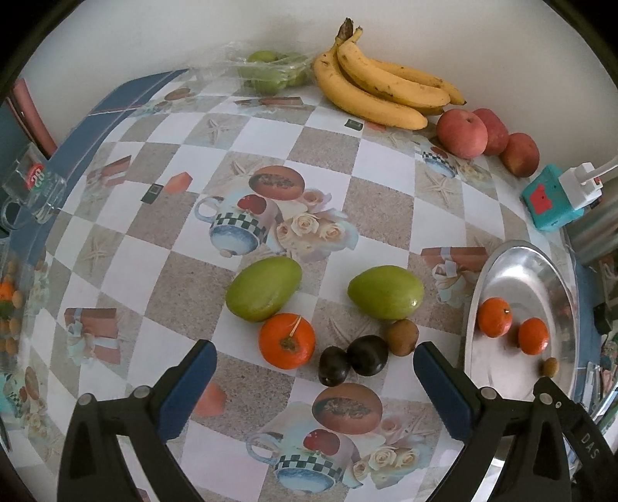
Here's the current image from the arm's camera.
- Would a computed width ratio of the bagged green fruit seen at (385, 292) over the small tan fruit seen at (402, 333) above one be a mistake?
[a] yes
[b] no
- [b]
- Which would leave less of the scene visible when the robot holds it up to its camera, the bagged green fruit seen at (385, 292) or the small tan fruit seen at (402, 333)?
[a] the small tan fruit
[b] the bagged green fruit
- [b]
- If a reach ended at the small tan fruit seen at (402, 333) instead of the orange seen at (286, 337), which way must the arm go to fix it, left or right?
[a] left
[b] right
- [a]
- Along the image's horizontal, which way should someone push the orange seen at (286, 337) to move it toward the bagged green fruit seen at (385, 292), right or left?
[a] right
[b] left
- [a]
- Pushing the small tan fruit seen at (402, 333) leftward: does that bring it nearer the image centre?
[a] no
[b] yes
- [b]
